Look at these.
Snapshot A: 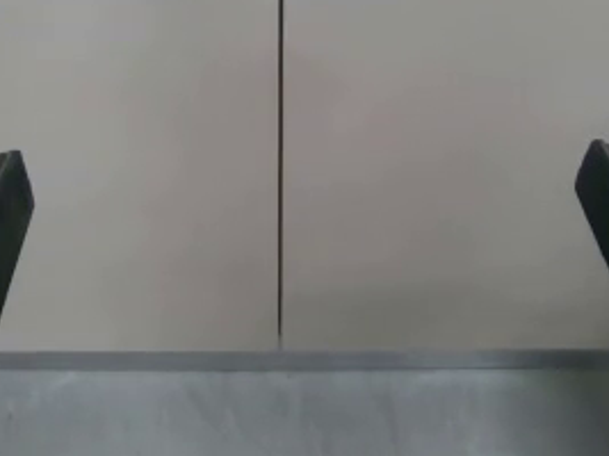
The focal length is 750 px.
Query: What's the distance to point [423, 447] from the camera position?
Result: 74.8 cm.
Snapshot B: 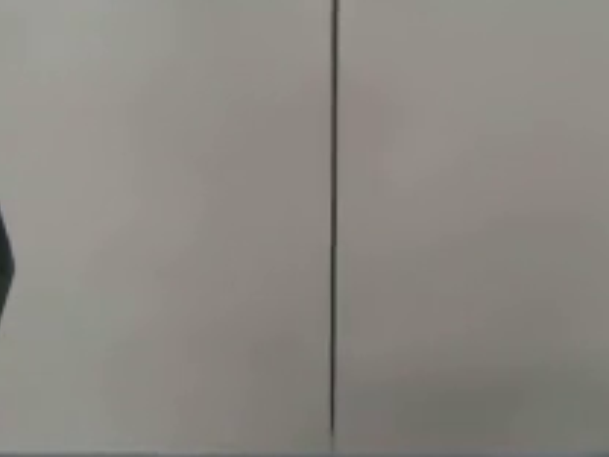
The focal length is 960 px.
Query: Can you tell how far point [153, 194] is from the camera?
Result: 52.4 cm.
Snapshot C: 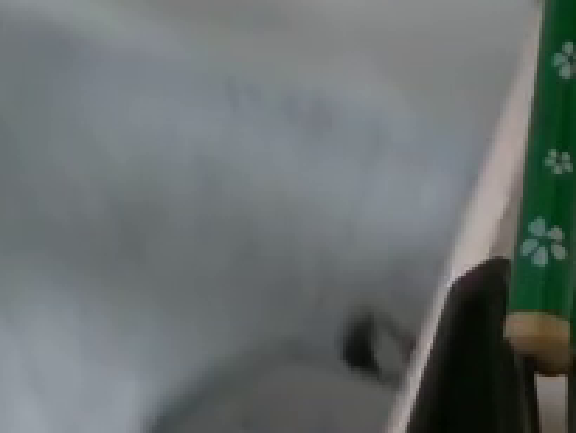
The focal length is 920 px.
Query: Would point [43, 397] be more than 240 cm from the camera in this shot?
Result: No.
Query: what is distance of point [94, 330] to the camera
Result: 116.9 cm.
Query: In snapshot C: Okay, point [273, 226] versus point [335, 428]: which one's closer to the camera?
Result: Point [335, 428].
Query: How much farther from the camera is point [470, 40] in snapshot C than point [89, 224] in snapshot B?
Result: 10.0 cm.
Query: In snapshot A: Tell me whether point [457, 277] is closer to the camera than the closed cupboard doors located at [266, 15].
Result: No.
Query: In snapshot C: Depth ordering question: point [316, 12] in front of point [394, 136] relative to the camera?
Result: Yes.
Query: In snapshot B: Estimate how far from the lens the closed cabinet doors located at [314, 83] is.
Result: 48.1 cm.
